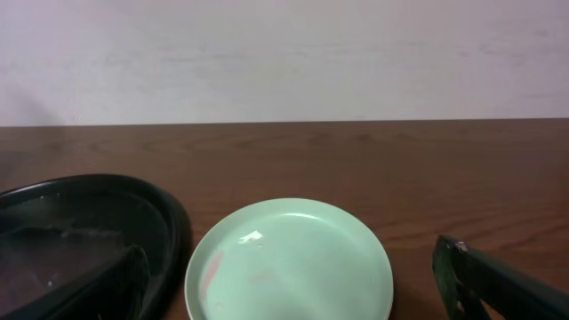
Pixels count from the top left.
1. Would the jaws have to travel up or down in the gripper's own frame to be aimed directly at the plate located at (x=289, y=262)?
down
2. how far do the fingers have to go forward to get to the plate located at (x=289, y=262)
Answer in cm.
15.1
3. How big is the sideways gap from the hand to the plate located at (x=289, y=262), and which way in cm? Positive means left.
-0.7
